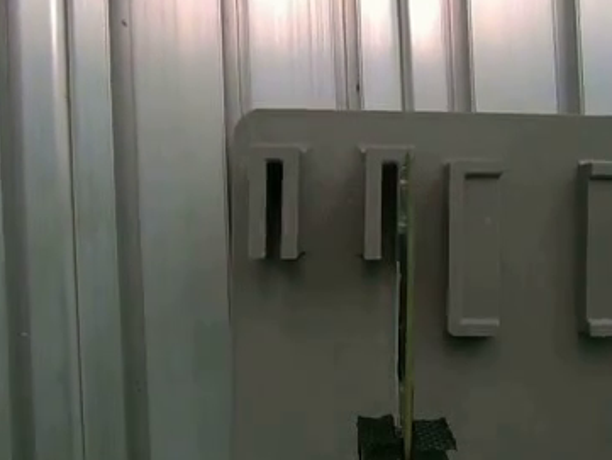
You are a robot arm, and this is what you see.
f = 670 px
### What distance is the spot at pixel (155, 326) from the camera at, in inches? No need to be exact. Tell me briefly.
The spot at pixel (155, 326) has a depth from the camera of 10in.

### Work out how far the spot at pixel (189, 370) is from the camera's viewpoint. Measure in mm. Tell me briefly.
Seen from the camera, the spot at pixel (189, 370) lies at a depth of 243mm.

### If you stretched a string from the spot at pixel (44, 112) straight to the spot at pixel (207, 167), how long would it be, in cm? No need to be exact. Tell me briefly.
The spot at pixel (44, 112) and the spot at pixel (207, 167) sit about 6cm from each other.

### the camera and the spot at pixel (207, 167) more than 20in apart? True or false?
False.

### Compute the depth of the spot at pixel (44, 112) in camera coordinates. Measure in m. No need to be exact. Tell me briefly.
Seen from the camera, the spot at pixel (44, 112) lies at a depth of 0.24m.

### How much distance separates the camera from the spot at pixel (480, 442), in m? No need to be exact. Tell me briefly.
Measured from the camera, the spot at pixel (480, 442) is 0.23m away.

